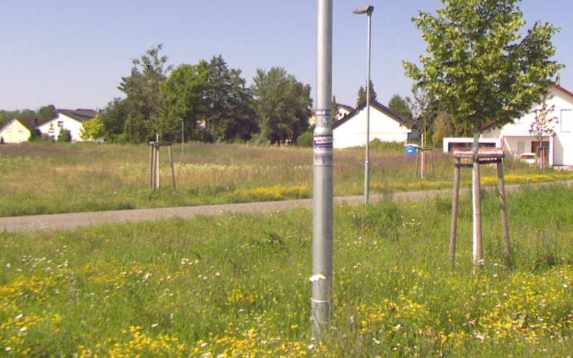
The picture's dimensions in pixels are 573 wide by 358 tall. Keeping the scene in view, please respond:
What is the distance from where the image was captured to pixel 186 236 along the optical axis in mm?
10286

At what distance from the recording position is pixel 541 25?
28.5ft

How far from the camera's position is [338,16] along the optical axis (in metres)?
4.27

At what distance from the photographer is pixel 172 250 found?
9.97 m

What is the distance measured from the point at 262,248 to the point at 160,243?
2.46 meters

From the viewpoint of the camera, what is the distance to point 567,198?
20.5m

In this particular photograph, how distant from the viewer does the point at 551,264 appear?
985 centimetres

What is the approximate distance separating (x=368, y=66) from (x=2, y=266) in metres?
11.0

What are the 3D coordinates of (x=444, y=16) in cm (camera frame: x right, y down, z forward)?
(214, -212, 868)

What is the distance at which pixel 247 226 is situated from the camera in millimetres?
13446

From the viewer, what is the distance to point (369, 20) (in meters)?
16.8

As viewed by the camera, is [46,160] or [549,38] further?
[46,160]

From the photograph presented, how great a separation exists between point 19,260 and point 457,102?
6.09m

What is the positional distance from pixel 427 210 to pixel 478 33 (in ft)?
26.2

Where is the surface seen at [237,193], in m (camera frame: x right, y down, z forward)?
(-1.47, 0.40, 20.17)

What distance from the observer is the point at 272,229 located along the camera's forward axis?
1312 cm

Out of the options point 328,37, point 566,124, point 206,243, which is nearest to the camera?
point 328,37

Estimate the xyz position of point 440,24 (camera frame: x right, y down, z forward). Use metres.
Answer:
(2.09, -2.03, 8.73)

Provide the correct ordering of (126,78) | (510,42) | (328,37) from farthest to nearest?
(126,78)
(510,42)
(328,37)

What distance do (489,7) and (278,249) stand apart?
4.90 metres

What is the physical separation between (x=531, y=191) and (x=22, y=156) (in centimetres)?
4659

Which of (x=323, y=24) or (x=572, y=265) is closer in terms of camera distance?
(x=323, y=24)

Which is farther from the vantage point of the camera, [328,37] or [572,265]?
[572,265]
